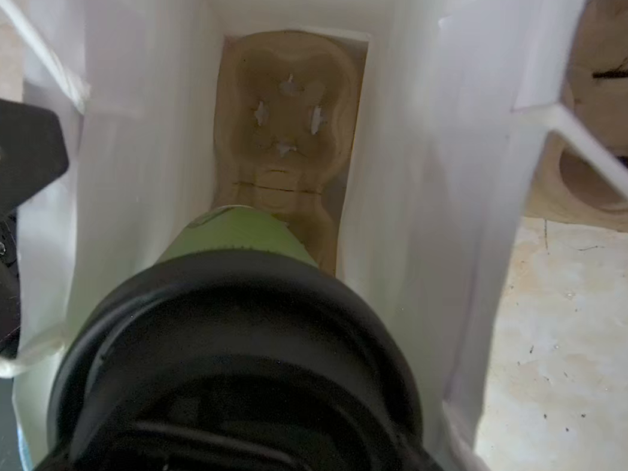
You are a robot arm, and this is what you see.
**Tell me if the surface at [267, 462] is farther away than the surface at [603, 286].**
No.

**Tell me if the surface at [491, 453] is farther away than the surface at [308, 433].**
Yes.

**Tell me if the surface at [418, 437] is farther away than the surface at [603, 244].**
No.

